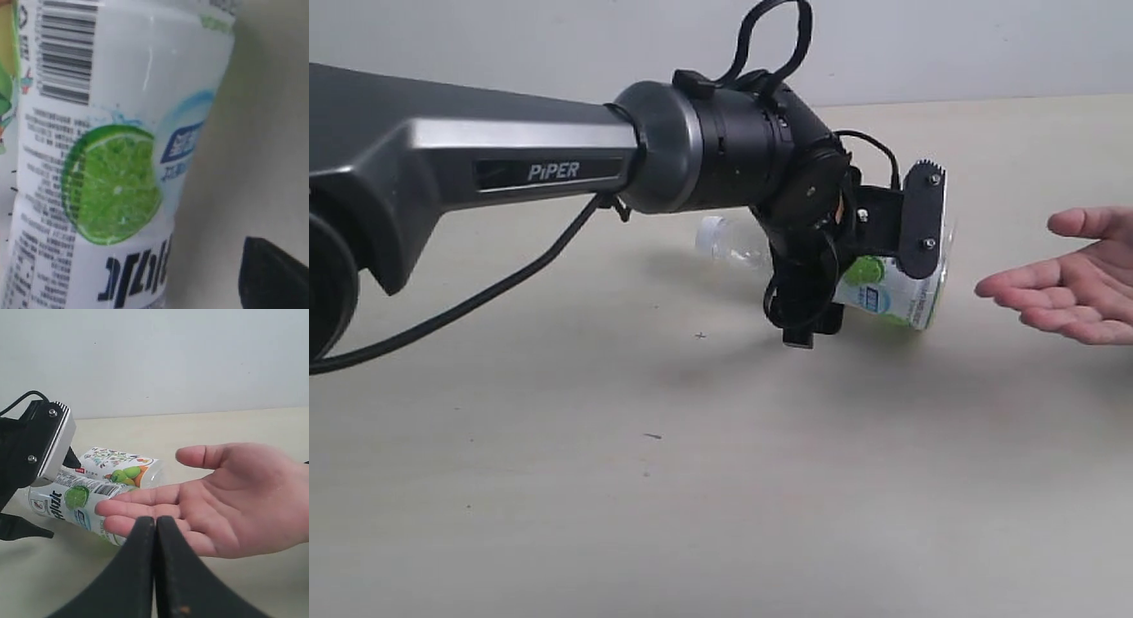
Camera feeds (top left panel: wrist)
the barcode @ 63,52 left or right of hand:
Left
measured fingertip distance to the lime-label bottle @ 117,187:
3 cm
